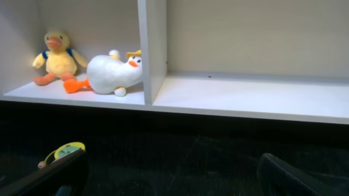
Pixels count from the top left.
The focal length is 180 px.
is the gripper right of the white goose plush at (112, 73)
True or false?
true
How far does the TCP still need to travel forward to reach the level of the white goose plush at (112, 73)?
The white goose plush at (112, 73) is 241 millimeters ahead.
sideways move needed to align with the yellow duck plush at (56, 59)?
Best guess: 279 millimeters left.
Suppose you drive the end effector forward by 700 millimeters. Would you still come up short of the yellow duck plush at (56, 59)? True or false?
false
